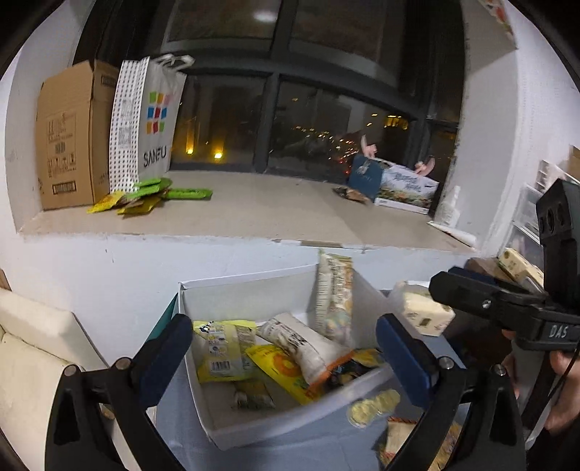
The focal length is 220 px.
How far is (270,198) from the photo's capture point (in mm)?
602

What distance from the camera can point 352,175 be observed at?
879 millimetres

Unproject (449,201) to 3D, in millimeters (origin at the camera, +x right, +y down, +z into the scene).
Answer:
(630, -190, 675)

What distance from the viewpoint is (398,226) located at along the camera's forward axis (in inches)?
23.61

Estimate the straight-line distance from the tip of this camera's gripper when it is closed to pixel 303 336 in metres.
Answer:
0.183

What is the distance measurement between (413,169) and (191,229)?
1032 millimetres

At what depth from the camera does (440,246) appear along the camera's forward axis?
21.23 inches

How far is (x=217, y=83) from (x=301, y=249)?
734mm

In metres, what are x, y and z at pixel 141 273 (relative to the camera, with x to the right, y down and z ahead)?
(-0.290, 0.046, 0.379)

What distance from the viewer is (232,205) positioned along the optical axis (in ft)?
1.678

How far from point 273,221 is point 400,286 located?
12.14 inches

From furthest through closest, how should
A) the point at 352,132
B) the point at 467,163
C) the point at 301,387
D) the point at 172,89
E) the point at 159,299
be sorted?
the point at 352,132
the point at 467,163
the point at 172,89
the point at 159,299
the point at 301,387

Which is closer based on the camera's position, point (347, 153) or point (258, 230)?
point (258, 230)

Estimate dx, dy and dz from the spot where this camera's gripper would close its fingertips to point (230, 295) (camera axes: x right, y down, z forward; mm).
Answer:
(-82, 31, 189)

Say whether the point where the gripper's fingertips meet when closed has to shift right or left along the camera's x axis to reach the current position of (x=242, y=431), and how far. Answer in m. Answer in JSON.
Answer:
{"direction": "left", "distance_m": 0.037}

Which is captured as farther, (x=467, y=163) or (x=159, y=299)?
(x=467, y=163)

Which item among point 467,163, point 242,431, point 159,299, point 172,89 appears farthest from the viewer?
point 467,163

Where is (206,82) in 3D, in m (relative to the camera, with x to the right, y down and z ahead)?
(-0.305, -0.644, 0.632)

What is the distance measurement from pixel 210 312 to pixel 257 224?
0.670ft

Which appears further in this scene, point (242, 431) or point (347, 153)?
point (347, 153)

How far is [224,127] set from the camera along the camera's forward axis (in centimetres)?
74.9

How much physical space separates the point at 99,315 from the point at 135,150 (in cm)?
45.1

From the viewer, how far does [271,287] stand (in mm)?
347

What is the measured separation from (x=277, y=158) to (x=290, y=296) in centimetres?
66.2

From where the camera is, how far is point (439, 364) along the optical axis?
62mm

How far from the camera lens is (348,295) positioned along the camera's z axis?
33.6cm

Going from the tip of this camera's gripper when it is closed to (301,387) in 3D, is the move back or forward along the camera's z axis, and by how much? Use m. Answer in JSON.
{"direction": "forward", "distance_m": 0.119}
